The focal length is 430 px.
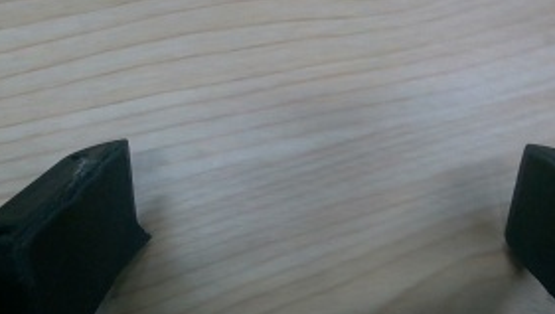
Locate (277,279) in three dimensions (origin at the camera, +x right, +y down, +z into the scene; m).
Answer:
(0.000, 0.027, 0.095)

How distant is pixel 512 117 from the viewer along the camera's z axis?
111 millimetres

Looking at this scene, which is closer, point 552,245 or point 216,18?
point 552,245

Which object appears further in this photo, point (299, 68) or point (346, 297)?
point (299, 68)

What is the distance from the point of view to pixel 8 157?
0.11m

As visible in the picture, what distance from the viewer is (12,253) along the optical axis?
5.9cm

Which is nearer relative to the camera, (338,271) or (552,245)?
(552,245)

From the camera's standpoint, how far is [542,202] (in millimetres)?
76

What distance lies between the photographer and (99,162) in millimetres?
79

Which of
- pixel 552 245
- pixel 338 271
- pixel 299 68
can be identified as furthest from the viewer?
pixel 299 68

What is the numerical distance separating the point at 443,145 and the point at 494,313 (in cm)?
4.0

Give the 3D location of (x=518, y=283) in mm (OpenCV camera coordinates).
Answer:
(53, 28, 93)

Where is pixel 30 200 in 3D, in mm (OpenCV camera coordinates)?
(-39, 7, 68)

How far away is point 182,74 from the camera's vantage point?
0.387 ft

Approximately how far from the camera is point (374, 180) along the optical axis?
0.342 ft

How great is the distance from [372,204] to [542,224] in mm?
36

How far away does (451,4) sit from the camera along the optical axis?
12.8cm

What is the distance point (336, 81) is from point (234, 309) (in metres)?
0.06

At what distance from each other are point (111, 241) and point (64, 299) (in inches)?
0.56

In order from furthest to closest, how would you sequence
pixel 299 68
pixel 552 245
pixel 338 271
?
pixel 299 68
pixel 338 271
pixel 552 245

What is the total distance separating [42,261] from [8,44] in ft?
0.29

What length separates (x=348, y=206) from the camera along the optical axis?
10.2cm

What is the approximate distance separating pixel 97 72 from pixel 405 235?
9.2 cm
